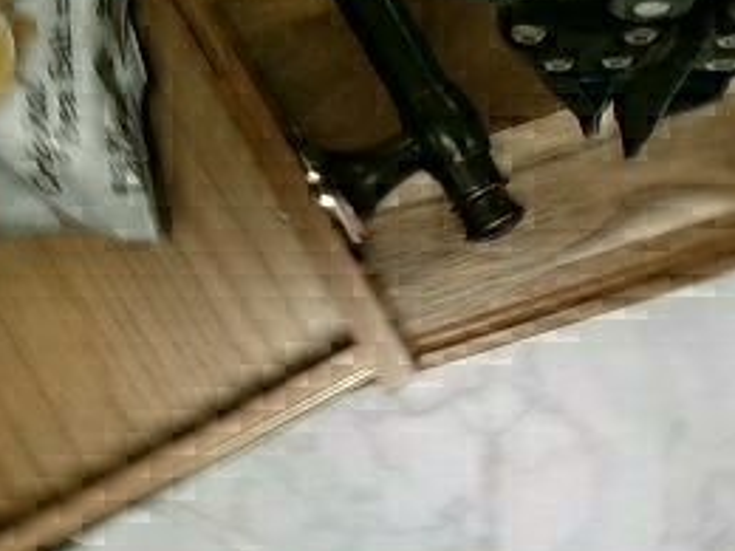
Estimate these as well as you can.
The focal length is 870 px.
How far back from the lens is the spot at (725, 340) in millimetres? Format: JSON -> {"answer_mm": 384}
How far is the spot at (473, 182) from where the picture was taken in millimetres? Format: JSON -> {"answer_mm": 314}
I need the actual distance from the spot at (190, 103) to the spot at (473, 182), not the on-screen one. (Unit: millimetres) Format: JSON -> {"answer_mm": 133}
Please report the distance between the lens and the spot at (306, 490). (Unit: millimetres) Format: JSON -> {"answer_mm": 400}
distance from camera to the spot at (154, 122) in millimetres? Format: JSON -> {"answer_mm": 376}
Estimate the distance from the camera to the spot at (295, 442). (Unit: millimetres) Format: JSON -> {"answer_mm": 400}
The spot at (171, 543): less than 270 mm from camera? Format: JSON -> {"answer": false}
